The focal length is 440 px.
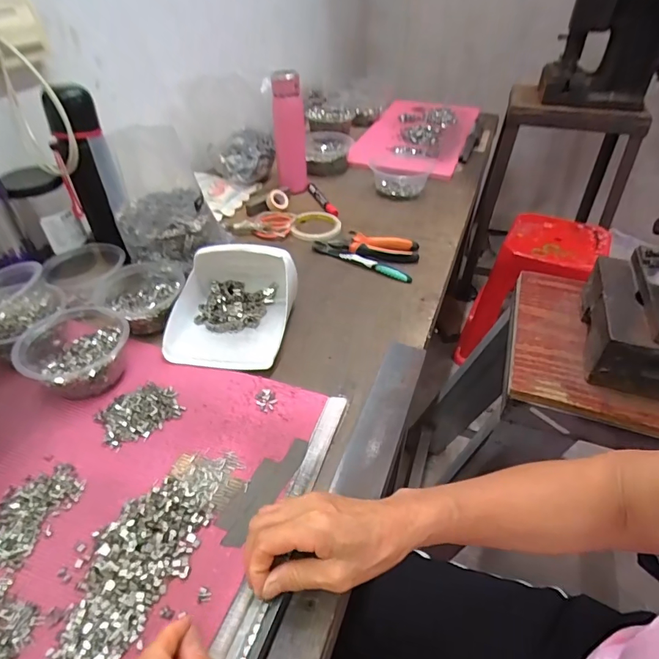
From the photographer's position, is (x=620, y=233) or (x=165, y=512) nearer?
(x=165, y=512)

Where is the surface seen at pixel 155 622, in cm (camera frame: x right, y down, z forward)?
(-13.4, 22.5, 33.6)

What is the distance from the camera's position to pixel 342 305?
2.075ft

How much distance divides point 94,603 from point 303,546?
0.577ft

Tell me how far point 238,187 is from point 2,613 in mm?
765

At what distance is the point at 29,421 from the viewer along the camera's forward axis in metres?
0.474

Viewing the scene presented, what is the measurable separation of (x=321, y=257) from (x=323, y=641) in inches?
21.29

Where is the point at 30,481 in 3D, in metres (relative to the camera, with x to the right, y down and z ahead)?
(-0.287, 0.146, 0.420)

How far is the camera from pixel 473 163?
1057mm

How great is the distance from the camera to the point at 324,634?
0.343 meters

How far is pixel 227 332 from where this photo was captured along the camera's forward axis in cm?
58.5

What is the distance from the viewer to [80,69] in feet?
2.356

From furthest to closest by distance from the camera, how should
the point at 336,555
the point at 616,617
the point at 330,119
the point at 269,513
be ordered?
the point at 330,119
the point at 616,617
the point at 269,513
the point at 336,555

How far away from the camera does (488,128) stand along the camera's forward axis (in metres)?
1.210

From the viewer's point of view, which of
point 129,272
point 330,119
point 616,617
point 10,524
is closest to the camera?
point 10,524

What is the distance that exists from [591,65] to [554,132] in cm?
21.4

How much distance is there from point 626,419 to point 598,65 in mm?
1383

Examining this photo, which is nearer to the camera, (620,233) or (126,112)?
(126,112)

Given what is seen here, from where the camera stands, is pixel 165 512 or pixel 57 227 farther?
pixel 57 227

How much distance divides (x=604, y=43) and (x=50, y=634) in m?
1.812

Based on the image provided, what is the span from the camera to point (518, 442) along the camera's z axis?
0.623m

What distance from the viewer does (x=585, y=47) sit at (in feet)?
4.234

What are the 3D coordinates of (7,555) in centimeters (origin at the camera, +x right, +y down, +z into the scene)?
(-27.3, 19.2, 37.0)
